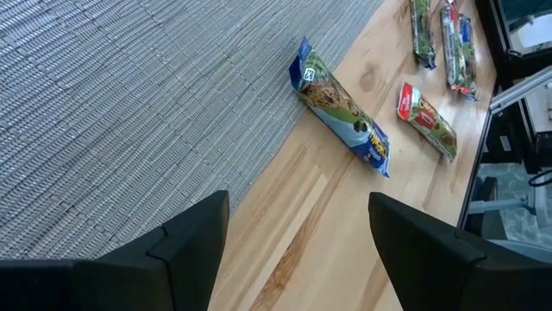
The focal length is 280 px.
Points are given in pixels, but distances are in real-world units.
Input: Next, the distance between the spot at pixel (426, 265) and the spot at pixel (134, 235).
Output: Roughly 0.120 m
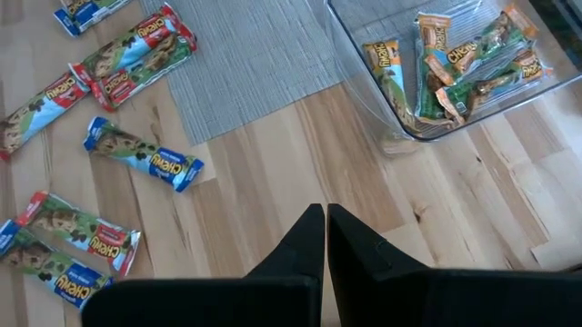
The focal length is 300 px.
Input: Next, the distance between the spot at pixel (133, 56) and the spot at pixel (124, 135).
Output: Roughly 0.098 m
